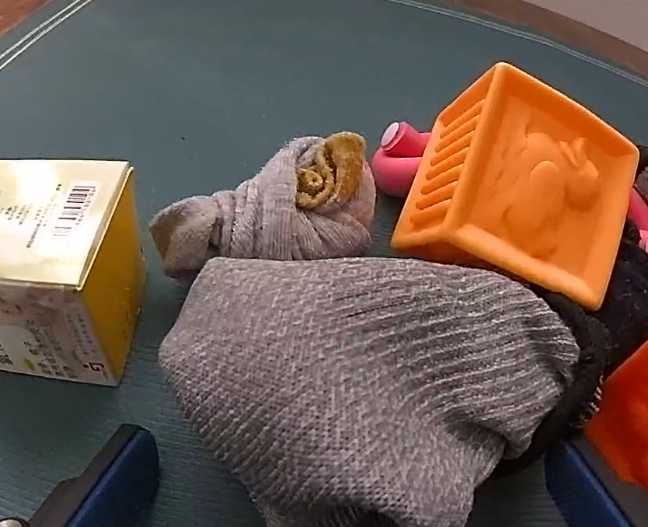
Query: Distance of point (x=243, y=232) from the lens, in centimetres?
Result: 13.1 centimetres
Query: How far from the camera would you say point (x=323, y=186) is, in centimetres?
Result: 14.6 centimetres
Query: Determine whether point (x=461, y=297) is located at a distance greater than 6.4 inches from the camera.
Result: nope
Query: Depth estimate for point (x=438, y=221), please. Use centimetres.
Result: 12.0 centimetres
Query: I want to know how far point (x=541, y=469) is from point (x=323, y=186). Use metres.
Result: 0.110 metres
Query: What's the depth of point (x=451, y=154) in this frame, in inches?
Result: 5.1 inches
